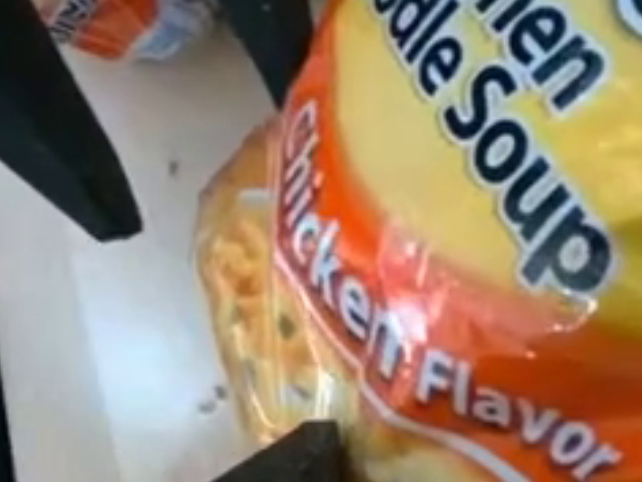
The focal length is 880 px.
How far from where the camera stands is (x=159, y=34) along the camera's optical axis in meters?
0.22

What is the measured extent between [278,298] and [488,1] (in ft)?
0.15

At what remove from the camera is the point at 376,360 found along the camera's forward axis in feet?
0.31

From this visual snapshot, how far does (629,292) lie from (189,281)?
14.6 centimetres

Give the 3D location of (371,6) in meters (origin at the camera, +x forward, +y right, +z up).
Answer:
(0.116, 0.007, 0.030)

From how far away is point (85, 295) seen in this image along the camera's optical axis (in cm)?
24.6

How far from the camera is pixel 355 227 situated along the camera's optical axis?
103 millimetres

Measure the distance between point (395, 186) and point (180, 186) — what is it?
131 millimetres

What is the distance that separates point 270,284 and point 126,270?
0.12 meters

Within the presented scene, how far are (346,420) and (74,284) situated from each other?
0.552ft

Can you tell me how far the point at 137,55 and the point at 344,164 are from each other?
0.13 meters

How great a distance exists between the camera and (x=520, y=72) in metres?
0.09

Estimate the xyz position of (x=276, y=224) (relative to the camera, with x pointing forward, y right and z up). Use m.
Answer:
(0.119, -0.005, 0.002)

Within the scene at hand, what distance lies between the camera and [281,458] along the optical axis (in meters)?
0.09

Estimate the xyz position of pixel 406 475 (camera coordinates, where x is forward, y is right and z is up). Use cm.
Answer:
(8.8, 0.9, -2.4)

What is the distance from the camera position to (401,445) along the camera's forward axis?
0.291ft

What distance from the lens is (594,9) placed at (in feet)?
0.30

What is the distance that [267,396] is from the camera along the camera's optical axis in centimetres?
11.8
